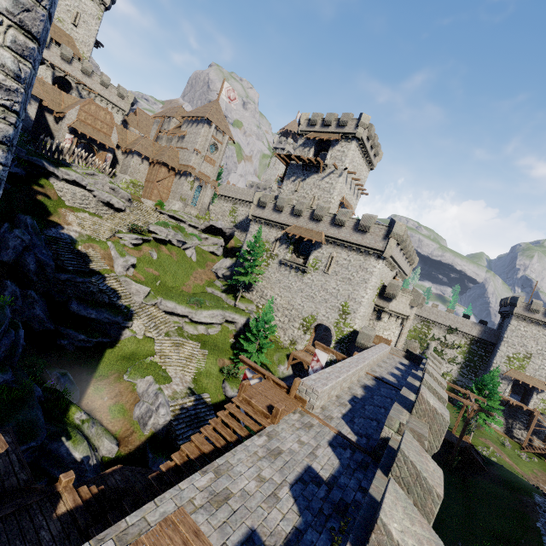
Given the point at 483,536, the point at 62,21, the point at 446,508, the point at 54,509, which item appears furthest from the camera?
the point at 62,21

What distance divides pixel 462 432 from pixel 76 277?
42.1 meters

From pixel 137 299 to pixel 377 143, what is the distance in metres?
42.7

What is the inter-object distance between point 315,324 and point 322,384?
2110 cm

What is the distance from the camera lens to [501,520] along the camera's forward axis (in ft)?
74.3

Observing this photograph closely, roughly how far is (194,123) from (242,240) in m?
22.8

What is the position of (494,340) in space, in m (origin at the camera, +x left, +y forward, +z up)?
(-41.48, 51.16, -12.71)

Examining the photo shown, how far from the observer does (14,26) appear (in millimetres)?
3627

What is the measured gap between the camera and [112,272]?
27.8m

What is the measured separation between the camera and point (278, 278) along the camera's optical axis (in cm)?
3694

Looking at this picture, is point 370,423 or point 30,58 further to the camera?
point 370,423

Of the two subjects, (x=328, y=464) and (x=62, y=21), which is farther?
(x=62, y=21)

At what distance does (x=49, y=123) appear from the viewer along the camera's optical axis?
119ft

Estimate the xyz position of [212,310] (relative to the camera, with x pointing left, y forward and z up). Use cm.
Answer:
(684, 3062, -416)

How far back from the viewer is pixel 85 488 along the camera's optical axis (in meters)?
8.47

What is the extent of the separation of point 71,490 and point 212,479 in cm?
477

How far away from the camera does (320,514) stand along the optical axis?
689 cm

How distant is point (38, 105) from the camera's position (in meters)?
34.4

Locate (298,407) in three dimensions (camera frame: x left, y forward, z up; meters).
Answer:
(-1.05, 11.35, -5.59)

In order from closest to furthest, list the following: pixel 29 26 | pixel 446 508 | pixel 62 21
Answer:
pixel 29 26 < pixel 446 508 < pixel 62 21

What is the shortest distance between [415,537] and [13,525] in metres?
9.45

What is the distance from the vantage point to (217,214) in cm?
6256
